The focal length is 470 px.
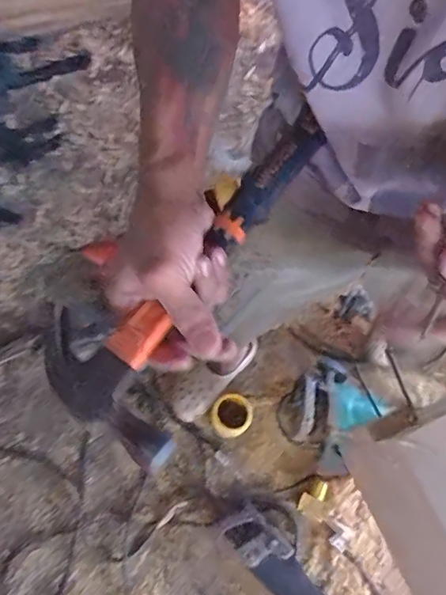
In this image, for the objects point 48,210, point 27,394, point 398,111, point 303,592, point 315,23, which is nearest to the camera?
point 315,23

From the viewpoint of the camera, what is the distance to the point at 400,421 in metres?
0.398

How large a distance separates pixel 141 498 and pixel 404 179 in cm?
105.8

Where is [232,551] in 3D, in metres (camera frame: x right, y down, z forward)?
(0.022, 0.615, 1.143)

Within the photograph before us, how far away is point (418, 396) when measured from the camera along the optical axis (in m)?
1.294

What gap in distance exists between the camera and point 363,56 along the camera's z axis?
0.321 meters

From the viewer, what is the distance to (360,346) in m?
1.317

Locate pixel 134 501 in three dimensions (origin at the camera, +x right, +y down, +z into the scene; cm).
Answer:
(-22.5, 51.5, 119.3)

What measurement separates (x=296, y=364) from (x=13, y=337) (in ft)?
2.638

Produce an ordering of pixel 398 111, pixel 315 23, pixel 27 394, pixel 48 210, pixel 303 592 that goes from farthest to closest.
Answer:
pixel 48 210
pixel 27 394
pixel 303 592
pixel 398 111
pixel 315 23

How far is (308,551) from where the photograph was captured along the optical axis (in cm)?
114.6

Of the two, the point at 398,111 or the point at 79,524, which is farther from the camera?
the point at 79,524

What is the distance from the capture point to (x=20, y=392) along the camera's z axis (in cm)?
128.8

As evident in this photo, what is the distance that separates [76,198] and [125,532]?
1.000 metres

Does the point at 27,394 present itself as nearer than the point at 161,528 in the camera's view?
No

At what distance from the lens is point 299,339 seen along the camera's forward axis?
1335 millimetres

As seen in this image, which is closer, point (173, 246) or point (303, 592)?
point (173, 246)

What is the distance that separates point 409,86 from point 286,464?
107.0 centimetres

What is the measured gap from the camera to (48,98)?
5.452 ft

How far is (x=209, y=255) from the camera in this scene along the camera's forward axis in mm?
343

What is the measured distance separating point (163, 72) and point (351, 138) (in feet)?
0.519

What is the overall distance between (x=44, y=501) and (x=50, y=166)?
1.029 meters

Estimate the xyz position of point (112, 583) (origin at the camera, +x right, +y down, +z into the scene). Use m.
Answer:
(-0.261, 0.677, 1.116)
